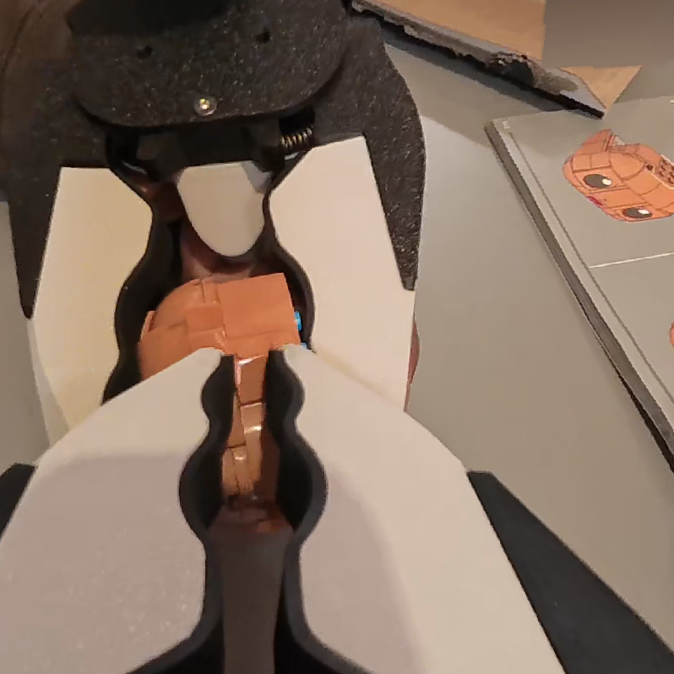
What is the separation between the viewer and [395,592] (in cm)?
7.6

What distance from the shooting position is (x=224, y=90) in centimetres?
17.2

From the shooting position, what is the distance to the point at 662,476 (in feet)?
0.846

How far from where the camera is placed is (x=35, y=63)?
0.805ft

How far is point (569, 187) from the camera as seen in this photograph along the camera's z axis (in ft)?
1.078

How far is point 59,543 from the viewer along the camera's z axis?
77mm

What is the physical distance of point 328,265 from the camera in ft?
0.532

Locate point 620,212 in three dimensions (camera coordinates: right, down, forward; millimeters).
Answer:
(120, -52, 324)

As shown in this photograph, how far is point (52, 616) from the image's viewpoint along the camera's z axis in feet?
0.221

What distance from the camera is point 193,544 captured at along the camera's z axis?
0.260ft
